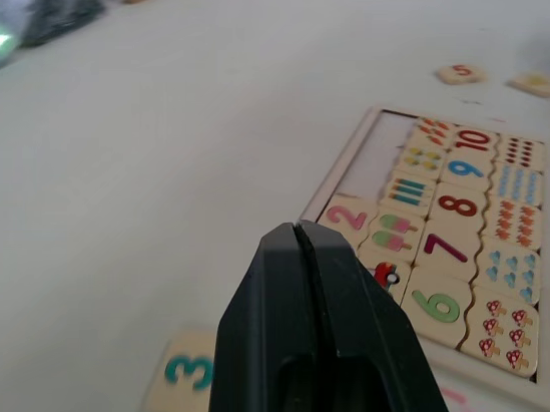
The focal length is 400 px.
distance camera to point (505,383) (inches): 6
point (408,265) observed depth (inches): 8
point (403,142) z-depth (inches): 11
